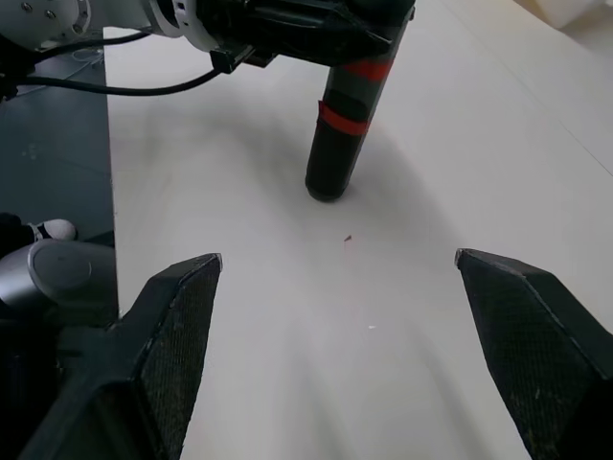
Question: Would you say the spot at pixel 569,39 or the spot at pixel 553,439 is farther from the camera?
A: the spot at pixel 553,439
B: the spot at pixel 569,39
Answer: B: the spot at pixel 569,39

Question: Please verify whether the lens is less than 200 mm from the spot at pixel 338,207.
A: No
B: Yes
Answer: A: No

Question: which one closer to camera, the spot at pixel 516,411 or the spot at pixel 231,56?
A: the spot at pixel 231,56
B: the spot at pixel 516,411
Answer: B: the spot at pixel 516,411

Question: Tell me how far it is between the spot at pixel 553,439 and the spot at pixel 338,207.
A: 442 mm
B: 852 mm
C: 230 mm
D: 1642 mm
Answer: C: 230 mm

